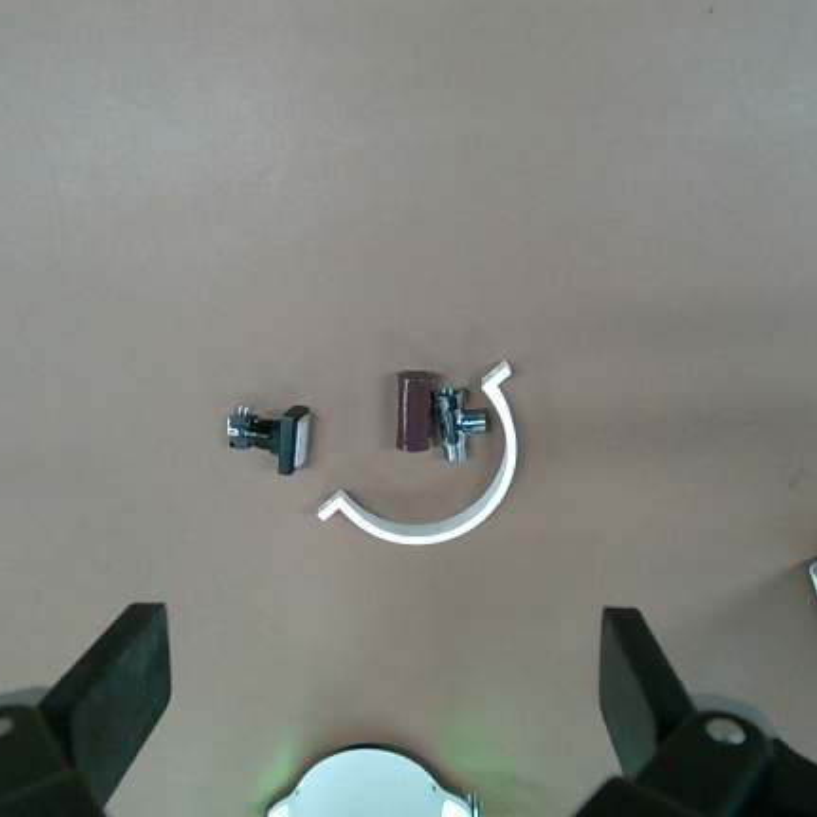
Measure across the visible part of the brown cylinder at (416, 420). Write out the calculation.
Real size ≈ 6.4 cm
Opposite edges: (415, 452), (418, 372)
Size in pixels = √((418 - 415)² + (452 - 372)²) = 80 px
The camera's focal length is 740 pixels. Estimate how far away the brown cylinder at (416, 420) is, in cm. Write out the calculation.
Depth = focal length · real size / size in pixels = 740 · 6.4 / 80 = 59.2 cm
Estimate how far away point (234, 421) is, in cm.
59.4
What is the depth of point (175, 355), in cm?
59.7
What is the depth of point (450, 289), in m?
0.59
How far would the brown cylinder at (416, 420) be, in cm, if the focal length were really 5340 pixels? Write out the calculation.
Depth = focal length · real size / size in pixels = 5340 · 6.4 / 80 = 427.2 cm
